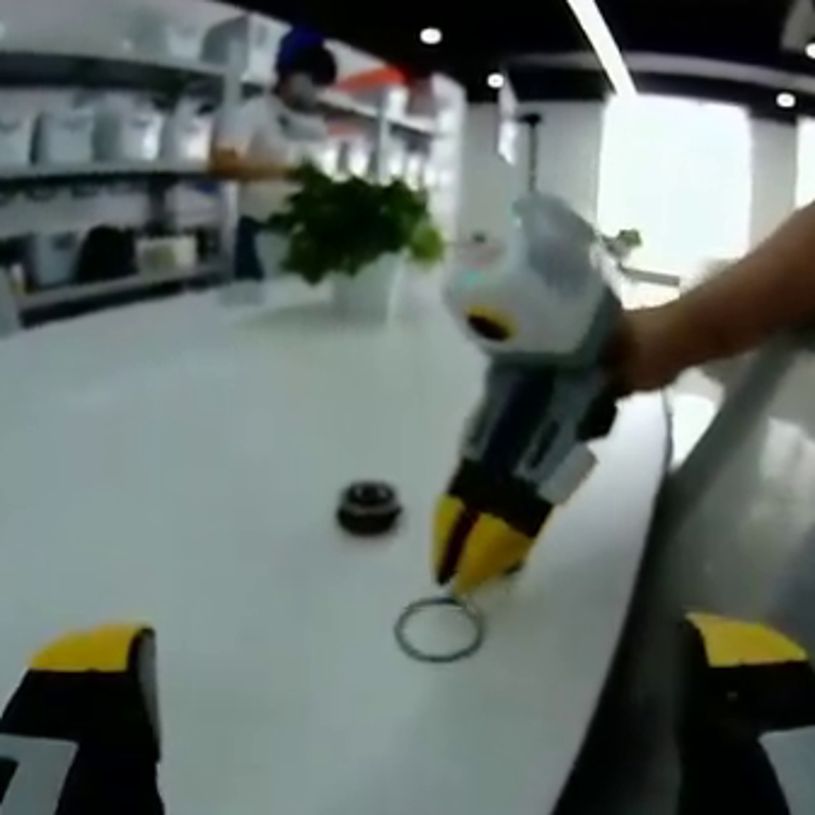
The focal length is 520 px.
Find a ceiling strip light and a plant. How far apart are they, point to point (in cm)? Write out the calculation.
Ceiling strip light: pixel (596, 37), depth ≈ 306.2 cm
Plant: pixel (349, 221), depth ≈ 91.2 cm
Offset across the image ≈ 284.8 cm
Depth offset = 306.2 - 91.2 = 215.0 cm
Total distance = sqrt(offset across the image^2 + depth offset^2) = sqrt(284.8^2 + 215.0^2) = 356.8 cm
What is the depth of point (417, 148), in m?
4.188
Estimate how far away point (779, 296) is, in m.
0.264
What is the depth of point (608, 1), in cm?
317.2
